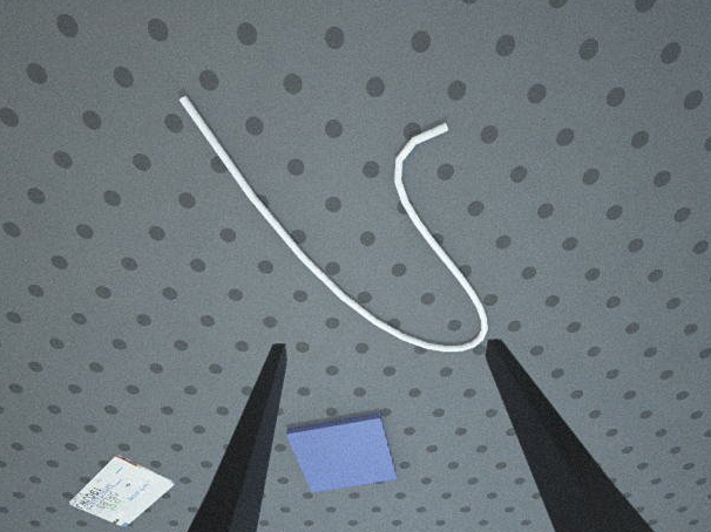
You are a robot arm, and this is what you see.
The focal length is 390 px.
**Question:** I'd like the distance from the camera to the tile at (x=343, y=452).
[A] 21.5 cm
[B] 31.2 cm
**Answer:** B

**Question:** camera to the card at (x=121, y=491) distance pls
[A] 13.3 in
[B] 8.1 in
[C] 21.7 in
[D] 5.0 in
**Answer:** A

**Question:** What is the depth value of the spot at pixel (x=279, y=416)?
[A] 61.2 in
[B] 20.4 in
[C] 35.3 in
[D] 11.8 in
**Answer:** D

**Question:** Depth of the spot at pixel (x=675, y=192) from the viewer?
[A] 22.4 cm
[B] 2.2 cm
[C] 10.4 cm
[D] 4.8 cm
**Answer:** A

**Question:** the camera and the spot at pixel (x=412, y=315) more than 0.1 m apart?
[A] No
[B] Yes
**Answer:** B

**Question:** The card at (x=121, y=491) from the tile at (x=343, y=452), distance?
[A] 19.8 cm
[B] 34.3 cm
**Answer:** A

